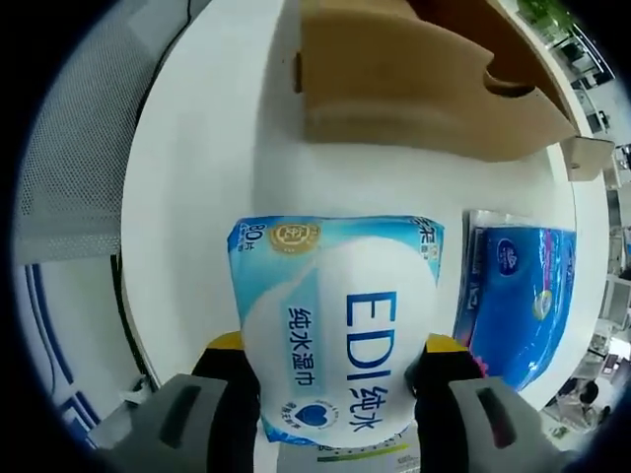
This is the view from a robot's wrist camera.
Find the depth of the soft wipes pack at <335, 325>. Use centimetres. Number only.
6.6
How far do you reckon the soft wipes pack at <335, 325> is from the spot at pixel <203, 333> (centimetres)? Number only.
11.3
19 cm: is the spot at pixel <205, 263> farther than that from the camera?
no
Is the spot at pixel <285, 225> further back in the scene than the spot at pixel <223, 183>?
no
